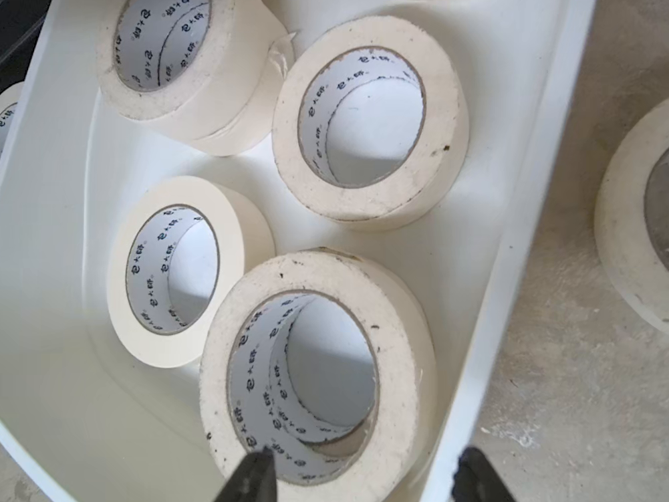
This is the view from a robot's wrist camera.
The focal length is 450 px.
- To set a cup at the far right of the pair in the image, next to which object should it go, the cream-beige masking tape roll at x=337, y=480 or the art tape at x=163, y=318?
= the cream-beige masking tape roll
- Is it true that the art tape is closer to the camera than the cream-beige masking tape roll?
= no
- Using top-left origin pixel coordinates, which of the cream-beige masking tape roll or the art tape has the maximum vertical coordinate?
= the cream-beige masking tape roll
- After turning the image a quarter turn counterclockwise, would the cream-beige masking tape roll sit below or above the art tape?
= above
- Switching sharp focus from the cream-beige masking tape roll to the art tape, should the focus distance move nearer or farther?
= farther
- Starting a slow downward pan at the top of the picture, which would a viewer see before the other: the art tape or the cream-beige masking tape roll?
= the art tape
